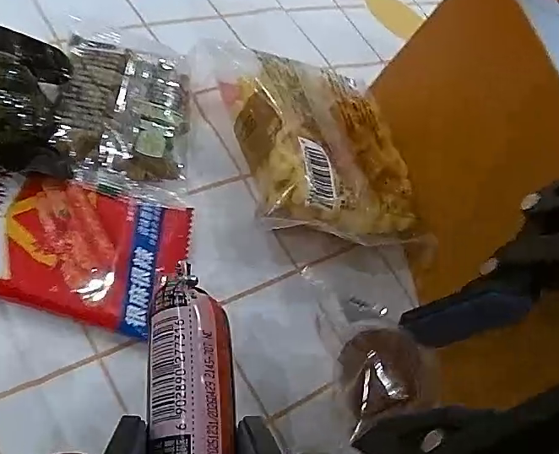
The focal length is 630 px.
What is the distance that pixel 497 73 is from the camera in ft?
0.853

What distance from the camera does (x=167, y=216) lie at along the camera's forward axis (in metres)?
0.253

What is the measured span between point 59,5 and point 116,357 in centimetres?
18.3

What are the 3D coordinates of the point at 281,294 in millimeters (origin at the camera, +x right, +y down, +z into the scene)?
(1, 28, 265)

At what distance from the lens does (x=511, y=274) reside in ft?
0.656

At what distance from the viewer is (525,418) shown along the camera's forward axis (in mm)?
145

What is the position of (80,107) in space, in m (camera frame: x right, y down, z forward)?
(-0.080, -0.050, 0.244)

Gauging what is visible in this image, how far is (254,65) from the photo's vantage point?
0.287 meters

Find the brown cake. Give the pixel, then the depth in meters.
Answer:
(382, 365), 0.226 meters

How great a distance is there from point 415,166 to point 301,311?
9.8 cm

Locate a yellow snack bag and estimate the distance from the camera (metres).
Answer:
(322, 150), 0.262 metres

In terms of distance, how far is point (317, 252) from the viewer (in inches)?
11.17

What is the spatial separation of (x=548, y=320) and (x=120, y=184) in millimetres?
176

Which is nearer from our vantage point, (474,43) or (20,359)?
(20,359)

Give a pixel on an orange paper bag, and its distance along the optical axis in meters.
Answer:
(491, 125), 0.262 meters

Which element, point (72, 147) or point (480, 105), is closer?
point (72, 147)

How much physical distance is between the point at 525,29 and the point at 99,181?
189 millimetres

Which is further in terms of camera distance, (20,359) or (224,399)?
(20,359)

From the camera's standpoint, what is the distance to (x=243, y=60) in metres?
0.285

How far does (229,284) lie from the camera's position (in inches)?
10.02

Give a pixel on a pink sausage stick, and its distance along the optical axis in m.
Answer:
(192, 395), 0.147 m
